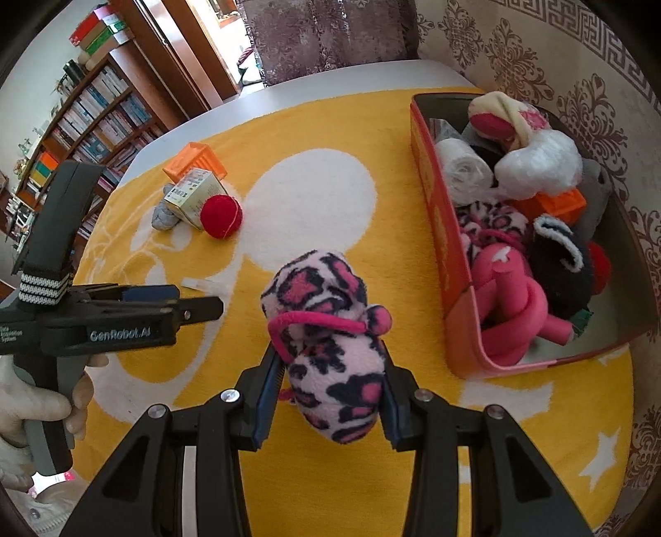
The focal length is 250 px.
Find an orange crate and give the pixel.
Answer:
(554, 204)

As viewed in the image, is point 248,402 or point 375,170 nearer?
point 248,402

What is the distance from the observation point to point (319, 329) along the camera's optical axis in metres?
0.09

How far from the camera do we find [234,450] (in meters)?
0.06

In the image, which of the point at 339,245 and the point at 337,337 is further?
the point at 339,245

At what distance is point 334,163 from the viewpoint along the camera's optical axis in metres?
0.24

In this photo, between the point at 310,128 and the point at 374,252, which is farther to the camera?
the point at 310,128

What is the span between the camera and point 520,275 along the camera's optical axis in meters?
0.09

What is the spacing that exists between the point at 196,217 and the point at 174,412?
212mm

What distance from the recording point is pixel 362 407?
0.266 ft

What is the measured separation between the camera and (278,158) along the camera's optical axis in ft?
0.88

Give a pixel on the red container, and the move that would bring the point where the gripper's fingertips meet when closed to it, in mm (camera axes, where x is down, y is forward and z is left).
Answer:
[438,231], offset (-71, 31, -77)

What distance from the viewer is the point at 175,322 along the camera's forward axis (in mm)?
122

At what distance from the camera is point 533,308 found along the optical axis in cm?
8.9

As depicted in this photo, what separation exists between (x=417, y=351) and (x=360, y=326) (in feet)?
0.26

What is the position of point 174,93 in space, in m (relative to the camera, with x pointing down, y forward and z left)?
(-1.054, 0.929, 0.848)

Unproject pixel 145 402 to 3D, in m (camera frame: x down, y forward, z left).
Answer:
(0.117, 0.178, 0.174)

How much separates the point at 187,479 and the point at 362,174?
31.7 cm

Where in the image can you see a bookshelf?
[83, 124]
